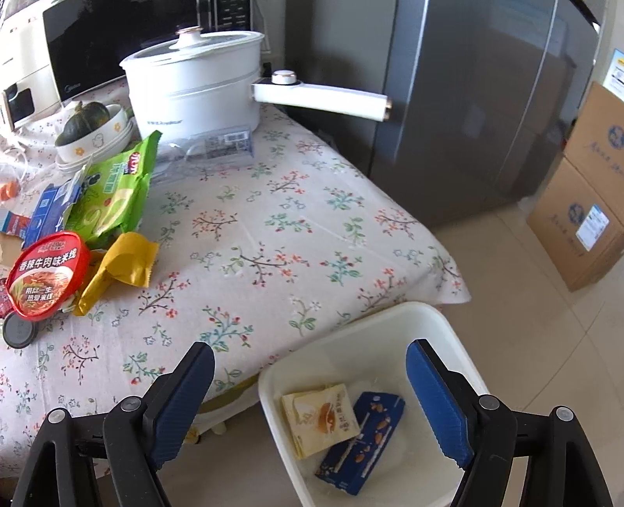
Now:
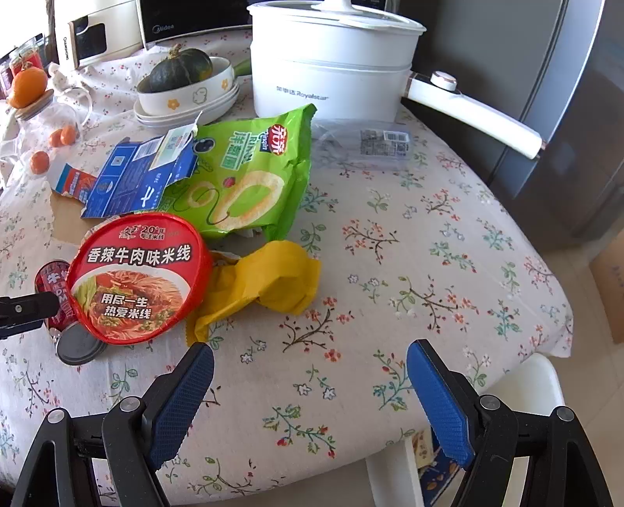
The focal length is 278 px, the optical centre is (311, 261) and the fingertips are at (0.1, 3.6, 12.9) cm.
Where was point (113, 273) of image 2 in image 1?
[33, 274]
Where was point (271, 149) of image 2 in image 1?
[130, 172]
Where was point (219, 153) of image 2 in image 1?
[103, 182]
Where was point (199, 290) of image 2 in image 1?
[79, 274]
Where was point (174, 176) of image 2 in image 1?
[70, 205]
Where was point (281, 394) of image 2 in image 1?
[135, 345]
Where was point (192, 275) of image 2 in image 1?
[74, 266]
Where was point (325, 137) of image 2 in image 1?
[189, 152]
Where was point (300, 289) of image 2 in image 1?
[140, 265]
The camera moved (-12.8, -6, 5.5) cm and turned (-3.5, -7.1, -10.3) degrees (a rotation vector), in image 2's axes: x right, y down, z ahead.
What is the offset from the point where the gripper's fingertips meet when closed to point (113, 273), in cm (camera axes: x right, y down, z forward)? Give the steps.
Match in image 1: (33, 274)
Lens distortion: too large to triangulate
Depth ≈ 17.0 cm
Right of the camera ≈ -14.9 cm
Down from the camera ≈ 0.9 cm
From the fingertips = (right, down, depth) − fingertips = (-14.9, 0.9, 17.0) − (0.1, 3.6, 12.9) = (-15.0, -2.7, 4.1) cm
Between the fingers? no
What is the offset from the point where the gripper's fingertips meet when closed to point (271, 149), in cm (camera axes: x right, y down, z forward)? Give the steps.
Match in image 1: (130, 172)
Lens distortion: too large to triangulate
Depth ≈ 24.2 cm
Right of the camera ≈ -3.8 cm
Down from the camera ≈ -10.4 cm
From the fingertips = (right, down, depth) − fingertips = (-3.8, -10.4, 24.2) − (0.1, 3.6, 12.9) = (-3.9, -14.0, 11.3) cm
Between the fingers? no
